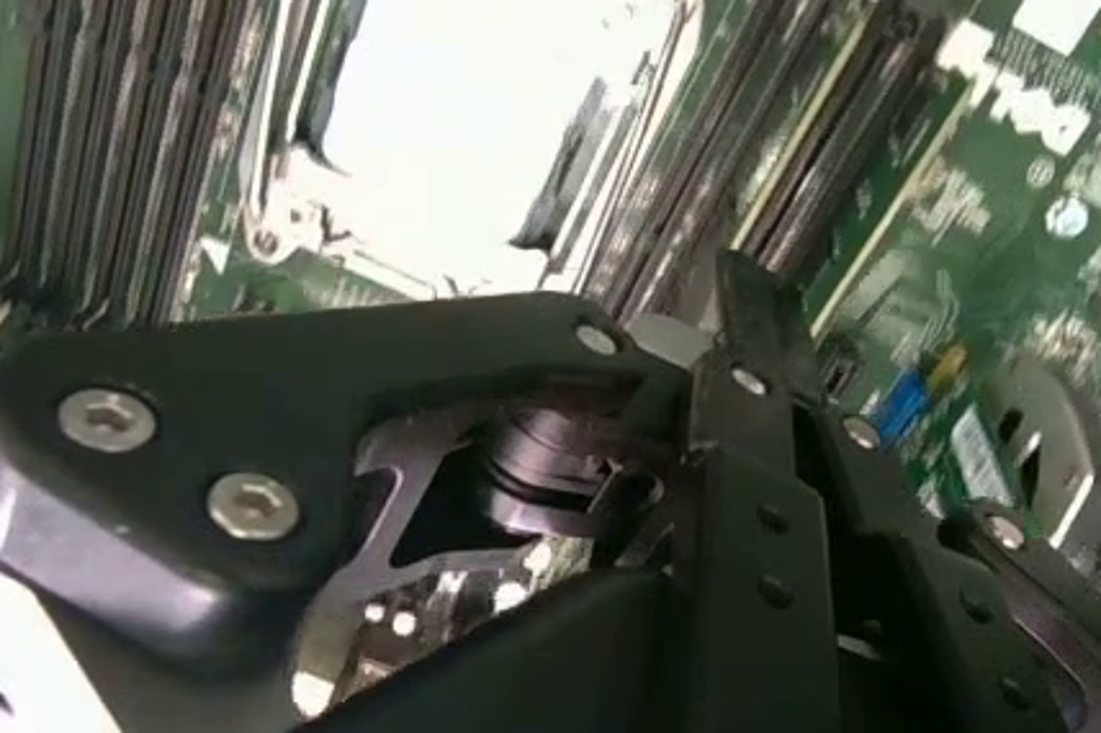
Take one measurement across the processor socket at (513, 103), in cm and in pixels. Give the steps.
Actual size ≈ 7.0 cm
Edges: (307, 5), (641, 164)
Apparent size = sqrt((641 - 307)^2 + (164 - 5)^2) = 370 px
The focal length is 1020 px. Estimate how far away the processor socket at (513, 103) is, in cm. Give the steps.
Depth = focal length * actual size / apparent size = 1020 * 7.0 / 370 = 19.3 cm
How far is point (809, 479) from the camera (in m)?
0.12
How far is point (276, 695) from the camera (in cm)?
7.3
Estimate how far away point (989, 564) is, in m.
0.12
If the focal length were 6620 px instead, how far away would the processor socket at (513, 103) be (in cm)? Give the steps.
Depth = focal length * actual size / apparent size = 6620 * 7.0 / 370 = 125.2 cm
